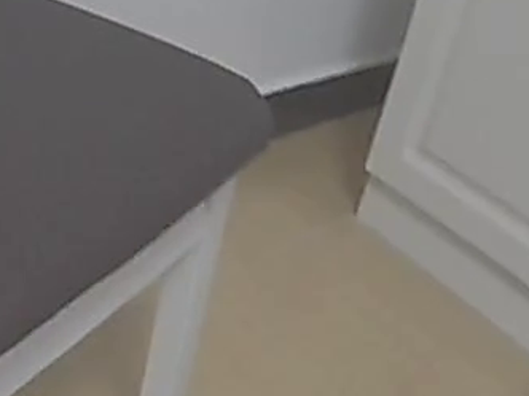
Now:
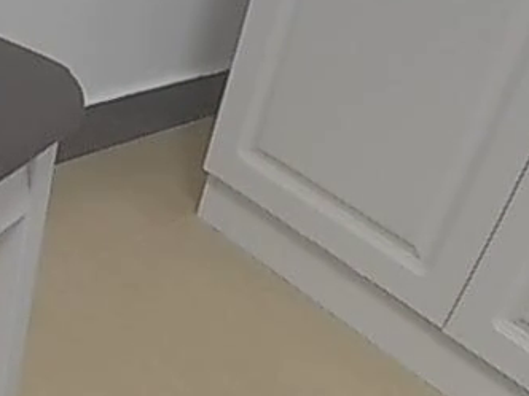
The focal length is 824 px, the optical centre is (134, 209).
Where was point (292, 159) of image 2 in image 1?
[460, 163]
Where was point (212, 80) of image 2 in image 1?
[374, 73]
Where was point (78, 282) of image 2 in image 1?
[235, 287]
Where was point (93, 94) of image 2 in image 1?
[262, 95]
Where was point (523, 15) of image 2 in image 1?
out of view
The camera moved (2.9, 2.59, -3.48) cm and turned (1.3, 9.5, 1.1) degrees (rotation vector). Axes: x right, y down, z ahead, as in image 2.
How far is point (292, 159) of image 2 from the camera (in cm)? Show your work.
Same point in image 1: (460, 163)
Lens distortion: too large to triangulate
Estimated depth ~ 105.3 cm
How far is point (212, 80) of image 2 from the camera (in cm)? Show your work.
Same point in image 1: (374, 73)
Lens distortion: too large to triangulate
Estimated depth ~ 145.9 cm
